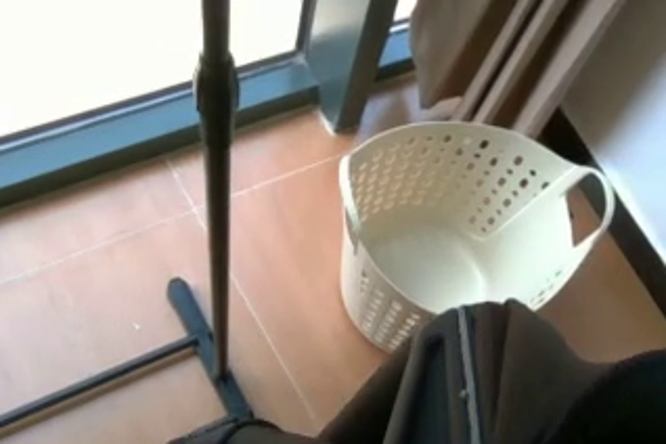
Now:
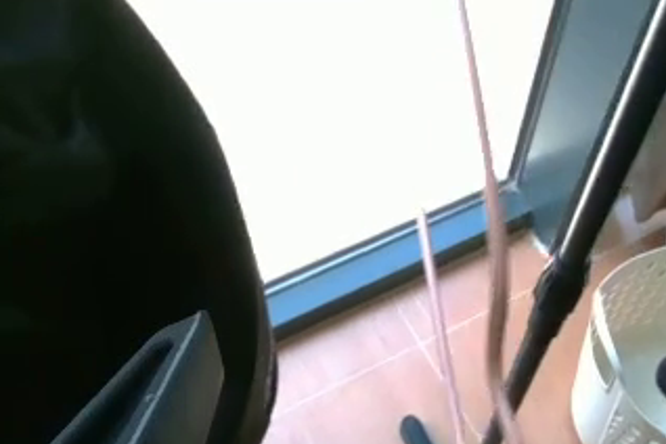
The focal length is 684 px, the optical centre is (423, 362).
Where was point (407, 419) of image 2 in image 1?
[174, 282]
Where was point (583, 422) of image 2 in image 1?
[347, 291]
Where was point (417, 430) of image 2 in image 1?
[184, 292]
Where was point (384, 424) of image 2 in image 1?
[150, 285]
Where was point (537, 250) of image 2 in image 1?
[324, 128]
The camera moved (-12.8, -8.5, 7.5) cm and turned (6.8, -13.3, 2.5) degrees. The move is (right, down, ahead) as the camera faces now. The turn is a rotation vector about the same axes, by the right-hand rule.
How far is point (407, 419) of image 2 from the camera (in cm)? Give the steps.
Match in image 1: (174, 282)
Lens distortion: small
With the camera's turn undone = (174, 282) rotated by (-6.8, 13.3, -2.5) degrees = (342, 373)
Disparity in x = 342 - 407 = -65 px
Pixels from centre = 342 - 423 = -81 px
Depth = (focal length * move right - pixels from centre * move ahead) / disparity = (684 * (-12.8) - (-81) * 7.5) / (-65) = (-8755.2 - (-607.5)) / (-65) = -8147.7 / (-65) = 125.3 cm
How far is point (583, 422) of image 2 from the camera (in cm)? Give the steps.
Match in image 1: (347, 291)
Lens distortion: small
With the camera's turn undone = (347, 291) rotated by (-6.8, 13.3, -2.5) degrees = (505, 373)
Disparity in x = 505 - 583 = -78 px
Pixels from centre = 505 - 423 = 82 px
Depth = (focal length * move right - pixels from centre * move ahead) / disparity = (684 * (-12.8) - 82 * 7.5) / (-78) = (-8755.2 - 615) / (-78) = -9370.2 / (-78) = 120.1 cm
